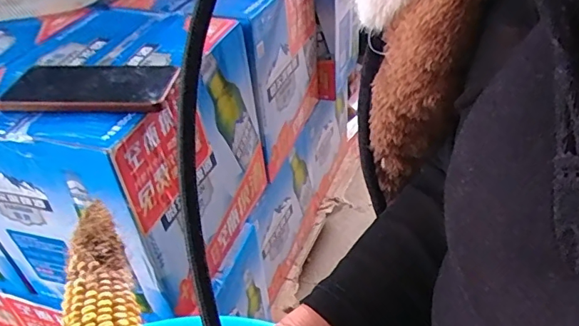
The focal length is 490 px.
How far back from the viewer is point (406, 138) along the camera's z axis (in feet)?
1.130

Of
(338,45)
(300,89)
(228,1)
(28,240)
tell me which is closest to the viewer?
(28,240)

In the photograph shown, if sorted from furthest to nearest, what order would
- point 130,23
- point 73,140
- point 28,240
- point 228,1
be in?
point 228,1, point 130,23, point 28,240, point 73,140

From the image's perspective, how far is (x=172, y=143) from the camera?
1.740 ft

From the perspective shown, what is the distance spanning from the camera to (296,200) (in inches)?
36.76

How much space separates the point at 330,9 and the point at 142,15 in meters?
0.354

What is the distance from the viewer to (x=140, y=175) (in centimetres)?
48.5

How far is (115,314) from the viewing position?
0.272 meters

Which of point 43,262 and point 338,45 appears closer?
point 43,262

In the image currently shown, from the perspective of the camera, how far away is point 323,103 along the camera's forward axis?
102.1cm

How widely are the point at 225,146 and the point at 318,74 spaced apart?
362 millimetres

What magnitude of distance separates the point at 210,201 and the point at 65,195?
0.169 metres

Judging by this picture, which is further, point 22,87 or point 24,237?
point 24,237

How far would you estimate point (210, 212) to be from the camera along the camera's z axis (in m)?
0.621

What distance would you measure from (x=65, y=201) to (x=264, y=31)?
0.338m

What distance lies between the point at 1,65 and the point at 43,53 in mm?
43

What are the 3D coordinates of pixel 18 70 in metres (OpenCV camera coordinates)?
(-0.289, -0.097, 0.564)

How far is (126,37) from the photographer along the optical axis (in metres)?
0.601

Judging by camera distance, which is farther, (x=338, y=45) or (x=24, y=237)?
(x=338, y=45)

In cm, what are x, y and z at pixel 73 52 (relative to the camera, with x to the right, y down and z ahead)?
(-24.0, -12.2, 58.4)

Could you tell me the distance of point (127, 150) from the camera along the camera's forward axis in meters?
0.461

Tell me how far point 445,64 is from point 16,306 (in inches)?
25.36

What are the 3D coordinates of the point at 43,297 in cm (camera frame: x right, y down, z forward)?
(-30.7, 16.9, 63.4)
